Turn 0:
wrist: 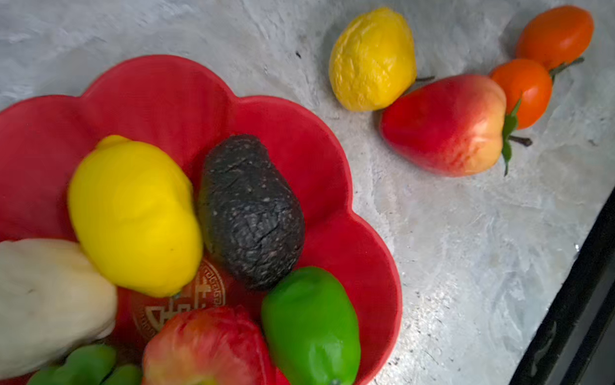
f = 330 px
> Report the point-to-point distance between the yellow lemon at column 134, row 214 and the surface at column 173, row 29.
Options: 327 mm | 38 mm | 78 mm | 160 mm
160 mm
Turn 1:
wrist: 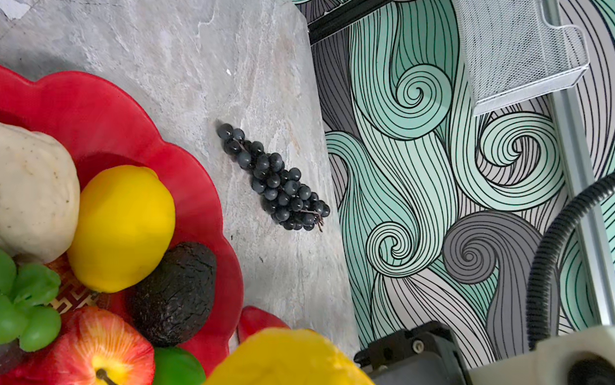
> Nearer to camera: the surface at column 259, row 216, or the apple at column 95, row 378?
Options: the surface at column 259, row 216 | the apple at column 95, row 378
the apple at column 95, row 378
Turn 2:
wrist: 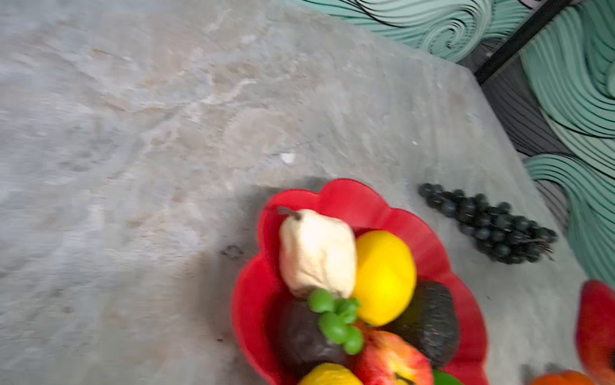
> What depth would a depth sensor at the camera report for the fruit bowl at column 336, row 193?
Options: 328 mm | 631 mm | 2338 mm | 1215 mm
328 mm
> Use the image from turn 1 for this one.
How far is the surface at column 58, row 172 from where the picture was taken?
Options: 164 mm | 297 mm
164 mm
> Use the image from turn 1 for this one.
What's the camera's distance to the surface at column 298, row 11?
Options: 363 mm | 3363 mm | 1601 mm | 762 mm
762 mm
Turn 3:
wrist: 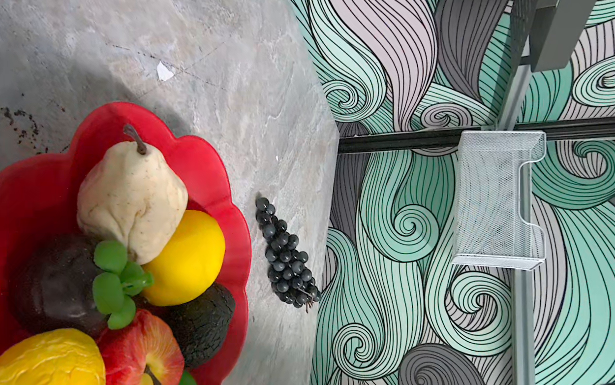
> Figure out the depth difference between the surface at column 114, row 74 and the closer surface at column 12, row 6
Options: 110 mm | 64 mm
64 mm
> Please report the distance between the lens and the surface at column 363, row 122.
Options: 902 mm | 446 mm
902 mm
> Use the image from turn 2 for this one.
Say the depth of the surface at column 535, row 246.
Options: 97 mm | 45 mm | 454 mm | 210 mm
454 mm
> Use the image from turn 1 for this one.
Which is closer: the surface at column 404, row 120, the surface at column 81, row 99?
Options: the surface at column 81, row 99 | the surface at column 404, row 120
the surface at column 81, row 99
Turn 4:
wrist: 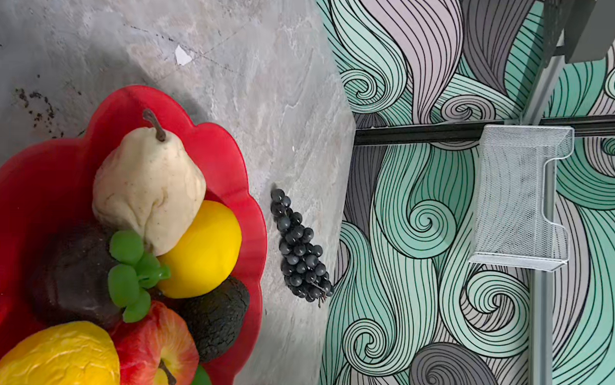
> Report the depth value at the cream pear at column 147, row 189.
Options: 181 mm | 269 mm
181 mm
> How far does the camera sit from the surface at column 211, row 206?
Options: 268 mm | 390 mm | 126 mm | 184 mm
268 mm
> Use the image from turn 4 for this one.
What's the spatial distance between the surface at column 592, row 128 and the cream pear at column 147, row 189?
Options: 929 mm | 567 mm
929 mm
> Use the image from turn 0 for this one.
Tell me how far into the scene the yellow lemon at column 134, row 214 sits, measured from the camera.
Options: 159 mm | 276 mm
159 mm
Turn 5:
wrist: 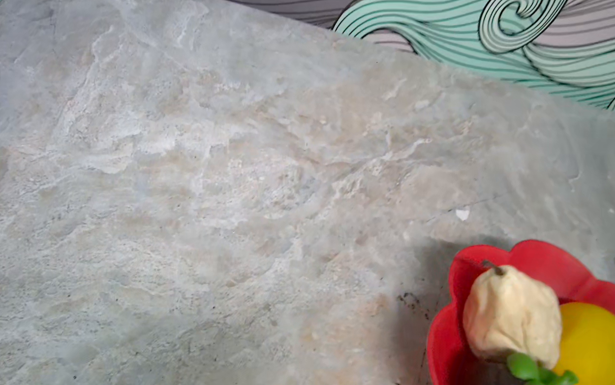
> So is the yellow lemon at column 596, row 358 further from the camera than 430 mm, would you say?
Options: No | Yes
No
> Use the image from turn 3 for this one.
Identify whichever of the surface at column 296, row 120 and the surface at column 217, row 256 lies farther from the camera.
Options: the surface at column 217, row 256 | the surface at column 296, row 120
the surface at column 296, row 120
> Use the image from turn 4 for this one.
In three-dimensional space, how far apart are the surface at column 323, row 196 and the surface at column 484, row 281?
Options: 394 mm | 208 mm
394 mm
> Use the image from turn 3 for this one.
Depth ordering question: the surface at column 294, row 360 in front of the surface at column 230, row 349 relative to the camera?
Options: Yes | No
No
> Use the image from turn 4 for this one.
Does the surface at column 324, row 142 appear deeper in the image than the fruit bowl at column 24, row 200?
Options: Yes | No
Yes
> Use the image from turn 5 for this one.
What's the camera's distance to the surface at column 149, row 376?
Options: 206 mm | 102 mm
206 mm
